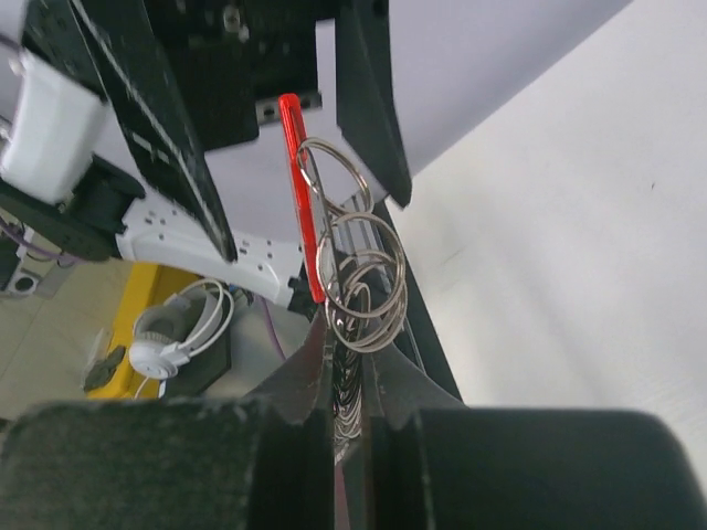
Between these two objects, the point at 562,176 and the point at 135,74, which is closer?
the point at 135,74

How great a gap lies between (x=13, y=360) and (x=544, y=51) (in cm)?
281.6

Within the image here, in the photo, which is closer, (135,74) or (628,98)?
(135,74)

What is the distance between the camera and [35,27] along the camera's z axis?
254mm

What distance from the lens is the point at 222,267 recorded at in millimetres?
484

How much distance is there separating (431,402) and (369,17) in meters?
0.163

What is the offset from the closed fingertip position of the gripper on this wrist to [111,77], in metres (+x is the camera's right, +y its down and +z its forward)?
(-0.091, -0.091, 0.013)

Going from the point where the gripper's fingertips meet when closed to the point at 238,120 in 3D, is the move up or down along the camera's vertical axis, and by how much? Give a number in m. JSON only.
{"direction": "up", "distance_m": 0.091}

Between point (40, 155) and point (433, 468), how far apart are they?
44.2 cm

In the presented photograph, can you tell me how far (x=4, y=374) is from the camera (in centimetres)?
225.2

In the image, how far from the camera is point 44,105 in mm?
314

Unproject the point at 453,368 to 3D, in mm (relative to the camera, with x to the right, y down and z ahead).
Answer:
(108, 107, 469)

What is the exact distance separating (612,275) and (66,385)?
2.847 m

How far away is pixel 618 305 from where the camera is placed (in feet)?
1.272

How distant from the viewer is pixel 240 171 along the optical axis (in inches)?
29.54

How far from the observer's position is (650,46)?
526 mm

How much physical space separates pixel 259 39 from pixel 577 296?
0.366 m

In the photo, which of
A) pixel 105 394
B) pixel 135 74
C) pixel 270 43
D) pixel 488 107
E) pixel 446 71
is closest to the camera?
pixel 135 74

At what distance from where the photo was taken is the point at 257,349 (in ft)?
2.451

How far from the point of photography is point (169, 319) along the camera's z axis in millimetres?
871

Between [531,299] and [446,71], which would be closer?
[531,299]

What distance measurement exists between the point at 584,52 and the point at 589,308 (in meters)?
0.411

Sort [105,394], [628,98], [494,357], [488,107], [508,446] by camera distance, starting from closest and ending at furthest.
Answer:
[508,446] → [494,357] → [628,98] → [488,107] → [105,394]

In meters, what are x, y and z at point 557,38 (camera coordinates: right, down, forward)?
(0.320, -0.368, 0.675)

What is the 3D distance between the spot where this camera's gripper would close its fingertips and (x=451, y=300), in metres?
0.392

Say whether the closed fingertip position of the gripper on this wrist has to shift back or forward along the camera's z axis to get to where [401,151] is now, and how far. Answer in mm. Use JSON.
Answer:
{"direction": "forward", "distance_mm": 29}

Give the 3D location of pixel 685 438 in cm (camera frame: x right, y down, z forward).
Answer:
(23.8, 12.1, 30.7)
